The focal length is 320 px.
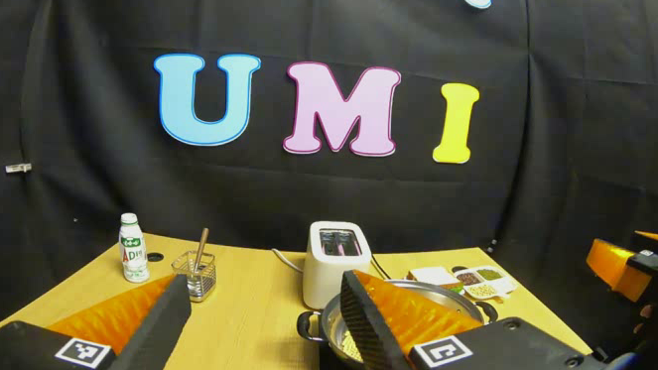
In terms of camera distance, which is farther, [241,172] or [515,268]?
[515,268]

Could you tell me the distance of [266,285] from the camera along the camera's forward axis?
0.770m

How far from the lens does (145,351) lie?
0.274 ft

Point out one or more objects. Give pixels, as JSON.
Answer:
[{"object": "pot", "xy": [414, 290]}]

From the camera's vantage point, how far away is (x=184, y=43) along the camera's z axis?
831mm

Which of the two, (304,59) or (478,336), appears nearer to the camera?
(478,336)

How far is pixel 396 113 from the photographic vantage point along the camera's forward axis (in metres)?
0.999

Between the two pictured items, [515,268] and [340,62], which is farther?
[515,268]

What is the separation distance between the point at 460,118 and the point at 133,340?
1134mm

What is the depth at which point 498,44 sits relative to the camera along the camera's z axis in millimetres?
995

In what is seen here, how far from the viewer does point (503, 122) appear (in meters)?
1.071

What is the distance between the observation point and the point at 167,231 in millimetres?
983

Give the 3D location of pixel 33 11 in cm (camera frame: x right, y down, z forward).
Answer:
(-105.6, -67.2, 61.0)

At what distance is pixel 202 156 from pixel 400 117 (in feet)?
2.114

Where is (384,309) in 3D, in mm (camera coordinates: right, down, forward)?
(24, 58, 120)

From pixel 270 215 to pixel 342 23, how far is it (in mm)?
744

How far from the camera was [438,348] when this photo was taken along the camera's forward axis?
79 millimetres

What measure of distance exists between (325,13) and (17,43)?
1110 mm
